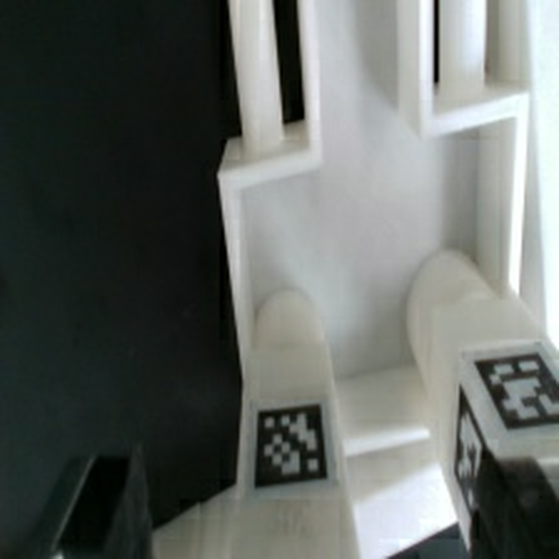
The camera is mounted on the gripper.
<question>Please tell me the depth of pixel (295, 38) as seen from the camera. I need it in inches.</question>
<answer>Its depth is about 5.9 in.</answer>
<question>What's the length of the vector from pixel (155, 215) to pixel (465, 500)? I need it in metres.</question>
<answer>Around 0.128 m, point to point.</answer>
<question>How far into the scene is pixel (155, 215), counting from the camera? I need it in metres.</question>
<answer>Pixel (155, 215) sits about 0.164 m away.</answer>
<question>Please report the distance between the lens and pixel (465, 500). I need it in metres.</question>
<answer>The camera is 0.123 m from pixel (465, 500).</answer>
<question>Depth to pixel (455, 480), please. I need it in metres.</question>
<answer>Around 0.130 m.</answer>
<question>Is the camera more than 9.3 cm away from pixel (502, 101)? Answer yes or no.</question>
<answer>yes</answer>
